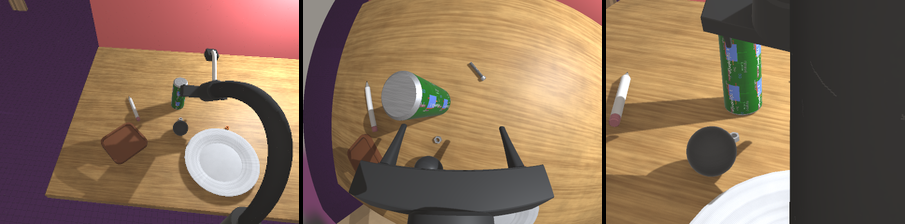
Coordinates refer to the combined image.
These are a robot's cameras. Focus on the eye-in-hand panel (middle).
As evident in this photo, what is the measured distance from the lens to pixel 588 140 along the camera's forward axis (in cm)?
18.9

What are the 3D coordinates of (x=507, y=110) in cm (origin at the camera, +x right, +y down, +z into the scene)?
(10.0, -0.4, 23.2)

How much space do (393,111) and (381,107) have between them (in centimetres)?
19.5

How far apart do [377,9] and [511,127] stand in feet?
1.69

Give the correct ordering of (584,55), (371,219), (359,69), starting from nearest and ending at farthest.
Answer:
(584,55) < (359,69) < (371,219)

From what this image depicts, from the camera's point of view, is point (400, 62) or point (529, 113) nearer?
point (529, 113)

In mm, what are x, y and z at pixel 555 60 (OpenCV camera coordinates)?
(213, -110, 206)

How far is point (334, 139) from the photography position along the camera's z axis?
13.64 inches

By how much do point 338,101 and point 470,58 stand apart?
43.2 centimetres

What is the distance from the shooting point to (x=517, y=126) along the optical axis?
228 mm

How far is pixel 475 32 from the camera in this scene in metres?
0.24

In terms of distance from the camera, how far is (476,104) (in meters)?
0.24

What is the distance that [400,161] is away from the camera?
281 mm

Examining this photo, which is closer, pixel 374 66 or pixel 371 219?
pixel 374 66

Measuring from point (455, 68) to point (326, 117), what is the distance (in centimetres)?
275.4

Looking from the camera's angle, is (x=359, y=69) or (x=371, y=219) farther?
(x=371, y=219)

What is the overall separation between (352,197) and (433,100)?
2838 mm

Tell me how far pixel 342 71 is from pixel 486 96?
17.91 inches

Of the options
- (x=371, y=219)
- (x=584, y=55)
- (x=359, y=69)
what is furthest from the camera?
(x=371, y=219)

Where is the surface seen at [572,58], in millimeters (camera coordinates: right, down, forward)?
(265, -123, 195)

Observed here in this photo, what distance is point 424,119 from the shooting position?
266 mm

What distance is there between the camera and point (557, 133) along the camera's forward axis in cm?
20.9

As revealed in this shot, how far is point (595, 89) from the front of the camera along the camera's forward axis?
0.18 meters
